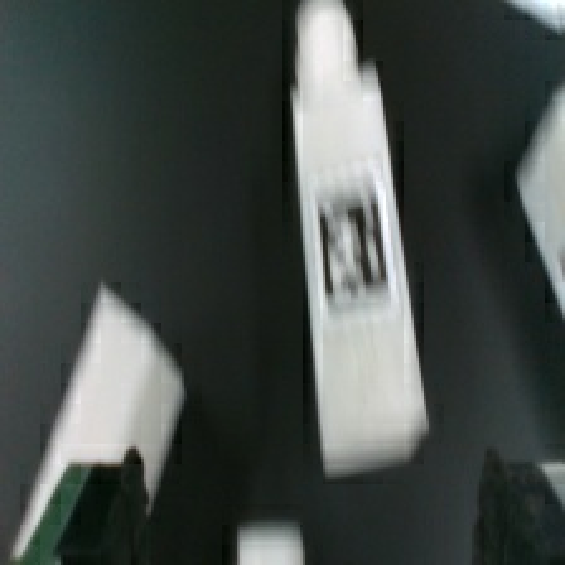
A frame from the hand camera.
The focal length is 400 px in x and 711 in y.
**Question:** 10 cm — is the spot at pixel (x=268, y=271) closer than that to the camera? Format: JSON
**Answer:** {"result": false}

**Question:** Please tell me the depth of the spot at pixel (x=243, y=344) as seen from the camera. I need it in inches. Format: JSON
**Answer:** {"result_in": 6}

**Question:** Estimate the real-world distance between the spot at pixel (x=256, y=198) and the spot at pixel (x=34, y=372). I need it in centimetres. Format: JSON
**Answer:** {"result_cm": 10}

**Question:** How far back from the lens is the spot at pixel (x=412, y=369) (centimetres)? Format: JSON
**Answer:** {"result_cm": 12}

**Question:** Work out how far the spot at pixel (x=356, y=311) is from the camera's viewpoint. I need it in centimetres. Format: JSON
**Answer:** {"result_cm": 12}

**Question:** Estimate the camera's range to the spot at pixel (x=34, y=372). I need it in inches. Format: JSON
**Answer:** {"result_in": 6}

